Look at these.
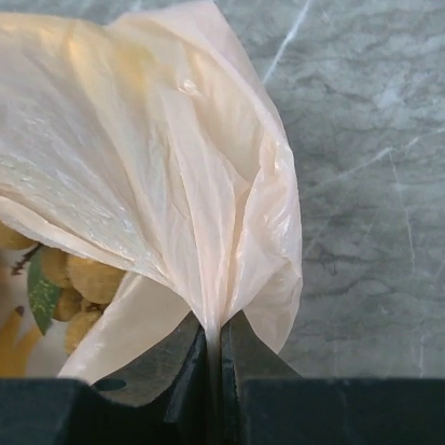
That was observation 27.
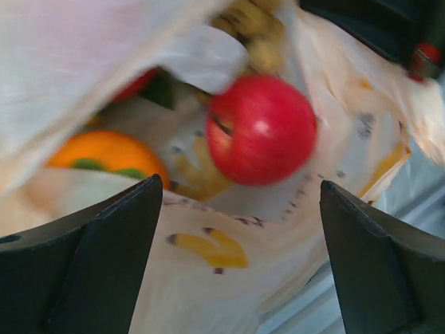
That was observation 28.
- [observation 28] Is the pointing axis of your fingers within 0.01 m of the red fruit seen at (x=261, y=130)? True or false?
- False
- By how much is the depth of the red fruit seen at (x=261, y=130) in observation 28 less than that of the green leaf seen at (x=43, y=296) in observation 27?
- 0.035 m
